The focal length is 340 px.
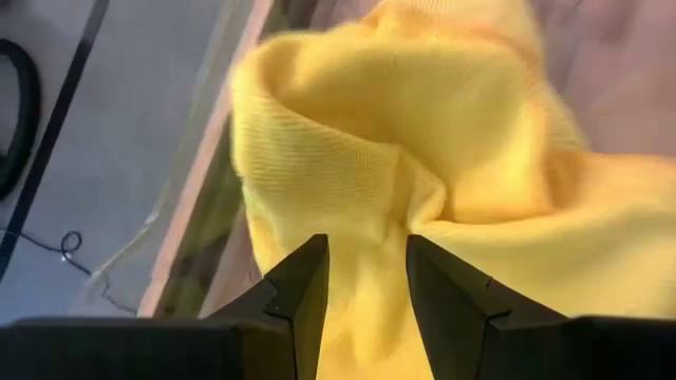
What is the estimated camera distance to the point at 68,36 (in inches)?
53.12

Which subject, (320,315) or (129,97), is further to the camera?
(129,97)

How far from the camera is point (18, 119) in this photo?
4.440 feet

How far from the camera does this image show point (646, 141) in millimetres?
173

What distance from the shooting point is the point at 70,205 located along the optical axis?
1.291 meters

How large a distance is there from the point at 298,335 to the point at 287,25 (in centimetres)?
20.3

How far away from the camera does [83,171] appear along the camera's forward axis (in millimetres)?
1288

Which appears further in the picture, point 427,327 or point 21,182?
point 21,182

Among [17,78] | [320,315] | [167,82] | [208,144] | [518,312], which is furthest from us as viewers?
[17,78]

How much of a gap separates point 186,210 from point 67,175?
4.769ft

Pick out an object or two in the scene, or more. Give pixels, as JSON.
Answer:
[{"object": "yellow towel", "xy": [424, 137]}]

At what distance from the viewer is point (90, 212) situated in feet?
4.165

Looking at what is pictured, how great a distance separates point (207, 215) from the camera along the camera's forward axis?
214mm

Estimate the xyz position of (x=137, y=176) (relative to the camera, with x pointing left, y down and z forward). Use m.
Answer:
(0.738, -0.062, 1.237)

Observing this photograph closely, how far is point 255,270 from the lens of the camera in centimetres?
21.0

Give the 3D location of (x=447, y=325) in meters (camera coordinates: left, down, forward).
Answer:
(-0.023, 0.029, 0.075)

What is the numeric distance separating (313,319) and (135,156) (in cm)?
139.6

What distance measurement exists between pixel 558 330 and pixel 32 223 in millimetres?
1779
